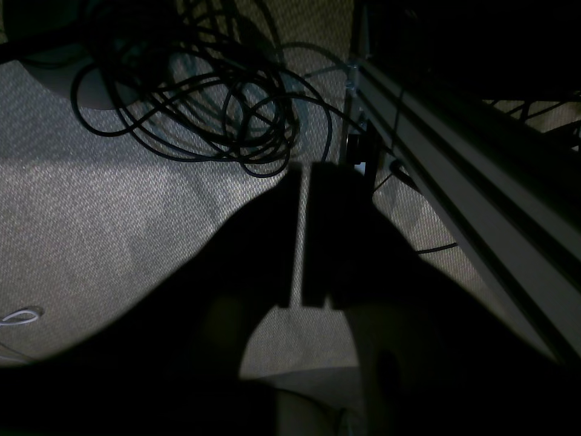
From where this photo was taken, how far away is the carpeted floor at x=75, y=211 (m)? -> 0.748
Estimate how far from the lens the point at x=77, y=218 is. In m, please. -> 0.755
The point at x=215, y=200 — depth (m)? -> 0.757
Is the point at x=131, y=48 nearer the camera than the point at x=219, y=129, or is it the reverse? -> point at x=131, y=48
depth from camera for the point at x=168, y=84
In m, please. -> 0.628
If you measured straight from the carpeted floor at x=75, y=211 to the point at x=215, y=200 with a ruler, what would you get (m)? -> 0.295
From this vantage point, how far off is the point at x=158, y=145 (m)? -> 0.687
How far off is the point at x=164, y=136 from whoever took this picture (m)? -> 0.683
